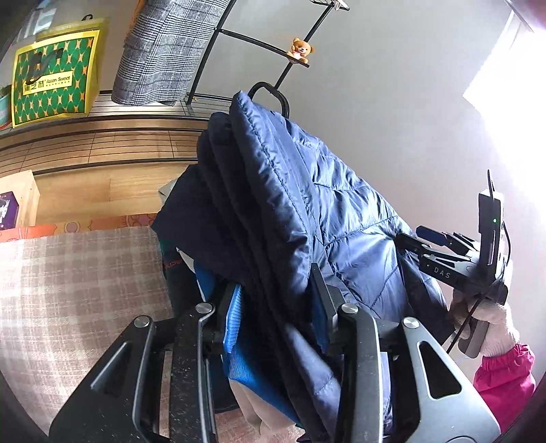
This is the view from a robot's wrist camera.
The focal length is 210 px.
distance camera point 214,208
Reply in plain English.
Point 214,208 appears at a camera distance of 12 centimetres.
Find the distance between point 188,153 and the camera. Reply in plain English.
Looking through the camera, point 188,153 is about 86 centimetres away.
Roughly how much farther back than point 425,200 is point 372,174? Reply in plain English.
The front-to-back separation from point 425,200 back to point 372,174 is 19 centimetres.
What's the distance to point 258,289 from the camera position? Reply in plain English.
The estimated depth of point 258,289 from the camera is 10 centimetres.
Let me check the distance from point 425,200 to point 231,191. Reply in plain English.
Point 231,191 lies at a distance from point 425,200 of about 91 centimetres.
